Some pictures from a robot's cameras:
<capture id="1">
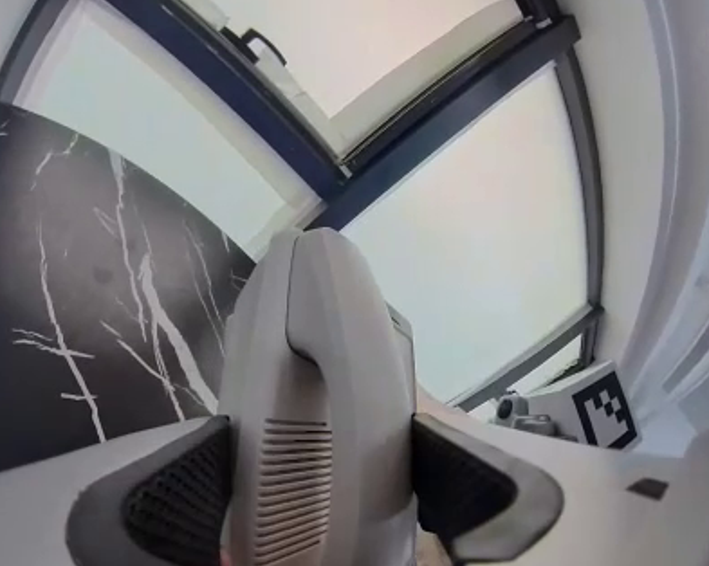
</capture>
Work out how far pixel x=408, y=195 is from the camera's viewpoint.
about 83 centimeters

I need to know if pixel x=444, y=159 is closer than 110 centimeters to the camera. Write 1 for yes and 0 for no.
1

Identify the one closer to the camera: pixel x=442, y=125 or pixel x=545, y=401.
pixel x=545, y=401

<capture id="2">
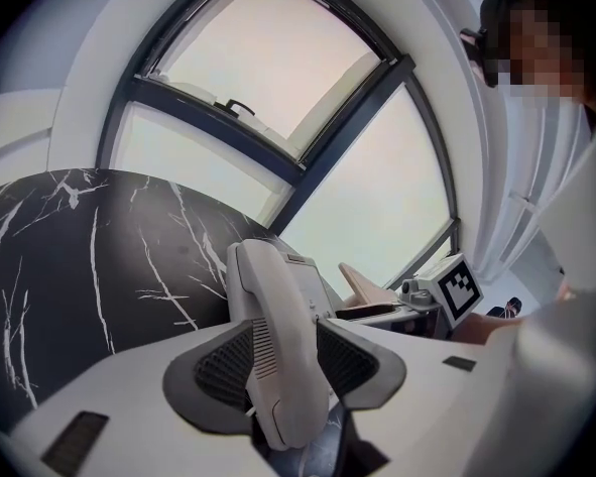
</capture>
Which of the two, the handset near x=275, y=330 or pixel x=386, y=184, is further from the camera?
pixel x=386, y=184

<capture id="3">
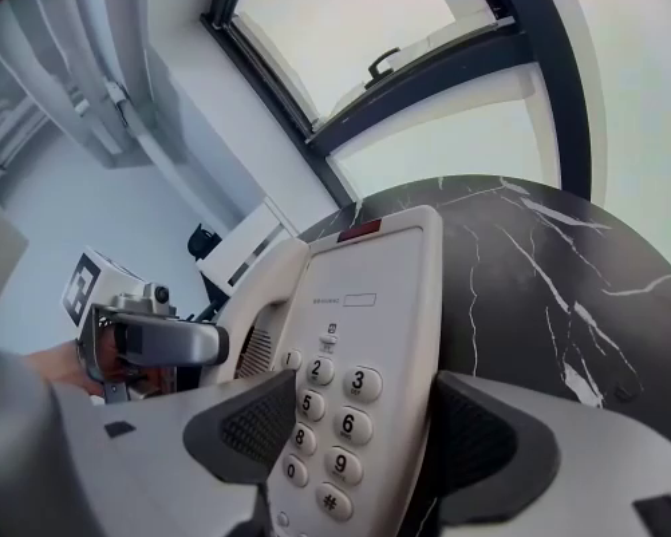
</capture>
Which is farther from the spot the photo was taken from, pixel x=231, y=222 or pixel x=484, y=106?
pixel x=231, y=222

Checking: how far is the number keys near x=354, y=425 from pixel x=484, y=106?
about 67 centimeters

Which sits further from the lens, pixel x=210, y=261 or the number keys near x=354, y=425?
pixel x=210, y=261

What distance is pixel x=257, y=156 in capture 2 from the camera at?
about 58 centimeters

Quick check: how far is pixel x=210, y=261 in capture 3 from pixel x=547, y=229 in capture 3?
about 73 centimeters

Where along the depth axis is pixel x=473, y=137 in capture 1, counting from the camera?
about 77 centimeters

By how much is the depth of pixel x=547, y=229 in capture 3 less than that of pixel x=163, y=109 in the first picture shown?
39 centimeters

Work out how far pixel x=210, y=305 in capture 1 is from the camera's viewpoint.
about 28 centimeters

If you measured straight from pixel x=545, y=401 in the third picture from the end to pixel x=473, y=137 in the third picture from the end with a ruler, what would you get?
about 84 centimeters

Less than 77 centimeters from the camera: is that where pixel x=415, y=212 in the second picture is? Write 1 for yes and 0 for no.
0

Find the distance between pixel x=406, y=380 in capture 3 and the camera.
about 7 centimeters

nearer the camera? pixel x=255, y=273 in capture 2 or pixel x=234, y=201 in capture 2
pixel x=255, y=273 in capture 2

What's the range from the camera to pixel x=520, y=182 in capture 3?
about 17 centimeters

